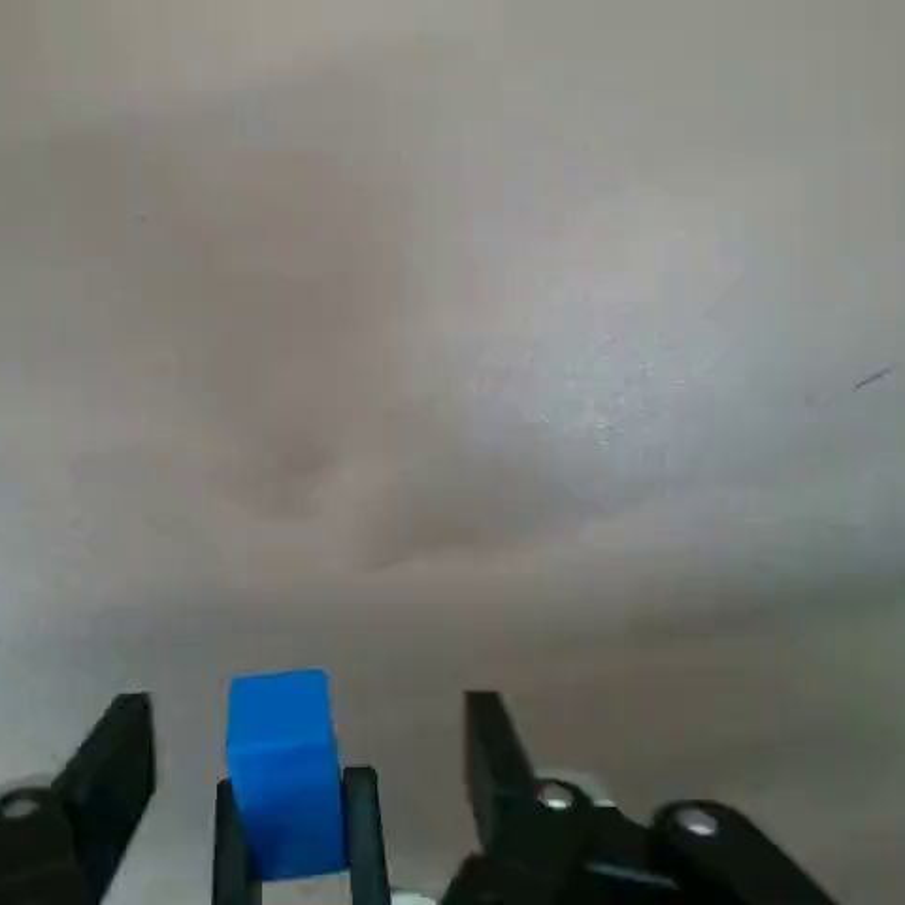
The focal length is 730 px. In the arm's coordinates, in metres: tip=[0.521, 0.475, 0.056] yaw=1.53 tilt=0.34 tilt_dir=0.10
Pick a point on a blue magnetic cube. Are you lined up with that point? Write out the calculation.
Blue magnetic cube: at (283, 758)
Going straight down, the gripper lands at: (315, 711)
Gap right in the image ≈ -0.005 m
Gap up in the image ≈ 0.017 m (measured parallel to the ground, though from here the point appears below the landing spot)
Image right, in the arm's axes = (cos(yaw), sin(yaw)) = (cos(1.53), sin(1.53)) = (0.041, 0.999)
Image up, in the arm's axes = (-sin(yaw), cos(yaw)) = (-0.999, 0.041)
Move = gap right × image right + gap up × image up = -0.005 × (0.041, 0.999) + 0.017 × (-0.999, 0.041) = (-0.017, -0.004) m
Goal = tip + move = (0.521, 0.475) + (-0.017, -0.004) = (0.504, 0.471) m
Length of the move = √((-0.017)² + (-0.004)²) = 0.017 m
Lined up (within 0.02 m)? 0.017 < 0.02, so yes
